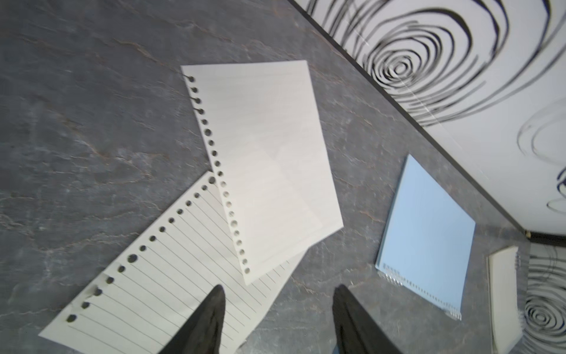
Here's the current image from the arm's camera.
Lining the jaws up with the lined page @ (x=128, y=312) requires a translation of 12.2 centimetres left and 7.2 centimetres down.
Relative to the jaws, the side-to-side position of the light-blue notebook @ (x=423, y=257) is 24.6 centimetres right.
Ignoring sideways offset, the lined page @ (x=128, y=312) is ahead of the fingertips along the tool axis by 3.3 centimetres.
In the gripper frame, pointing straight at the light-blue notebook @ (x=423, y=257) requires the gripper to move down.
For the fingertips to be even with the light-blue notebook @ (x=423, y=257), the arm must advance 18.6 centimetres.
